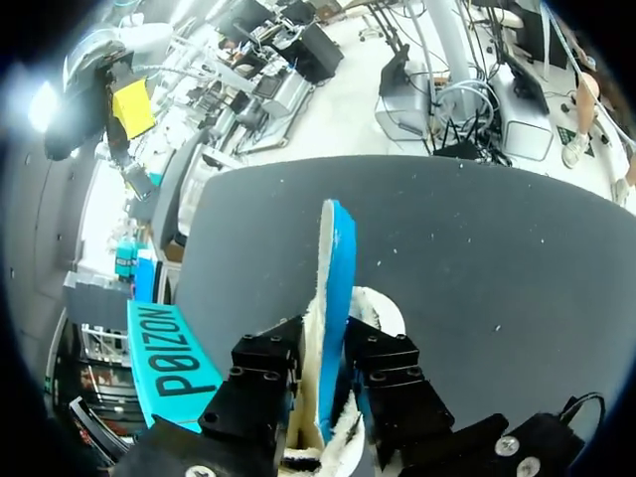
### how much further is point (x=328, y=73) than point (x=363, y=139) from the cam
32.9cm.

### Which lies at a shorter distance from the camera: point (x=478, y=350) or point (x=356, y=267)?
Point (x=478, y=350).

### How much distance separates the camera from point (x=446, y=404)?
11.4cm.

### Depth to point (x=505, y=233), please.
12.1cm.

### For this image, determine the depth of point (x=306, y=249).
23.2cm.

